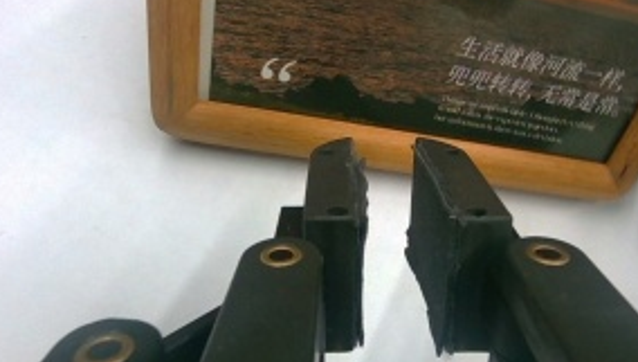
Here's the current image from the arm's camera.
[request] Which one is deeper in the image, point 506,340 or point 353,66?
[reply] point 353,66
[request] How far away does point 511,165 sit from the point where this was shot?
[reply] 0.169 meters
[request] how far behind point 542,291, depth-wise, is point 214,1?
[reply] 0.080 meters
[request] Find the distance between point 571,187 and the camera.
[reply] 0.172 meters
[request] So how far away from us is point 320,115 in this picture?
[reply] 0.166 meters
